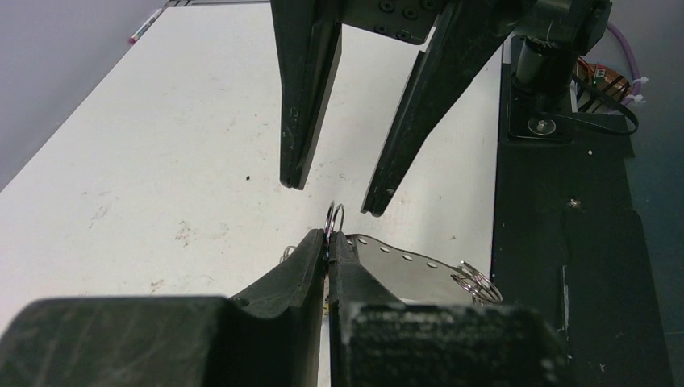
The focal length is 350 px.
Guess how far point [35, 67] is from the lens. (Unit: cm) Approximately 59.8 centimetres.
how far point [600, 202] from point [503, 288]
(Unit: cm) Approximately 14.0 centimetres.
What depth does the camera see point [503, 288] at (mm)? Approximately 325 millimetres.
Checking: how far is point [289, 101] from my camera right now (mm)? Approximately 117 millimetres.
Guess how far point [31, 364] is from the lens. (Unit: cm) Approximately 3.0 centimetres.
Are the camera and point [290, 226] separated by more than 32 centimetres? Yes.
